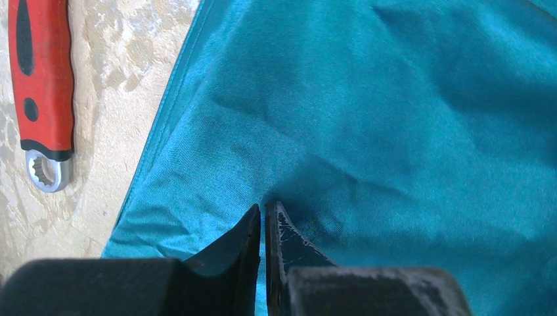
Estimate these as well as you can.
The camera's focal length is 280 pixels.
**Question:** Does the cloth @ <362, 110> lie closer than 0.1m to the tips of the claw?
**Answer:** yes

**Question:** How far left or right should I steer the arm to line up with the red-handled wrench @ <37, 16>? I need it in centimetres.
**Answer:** 12.6cm left

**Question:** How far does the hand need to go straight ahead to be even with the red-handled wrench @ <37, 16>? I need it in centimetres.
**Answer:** 8.0cm

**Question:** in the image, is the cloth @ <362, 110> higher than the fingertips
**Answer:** yes

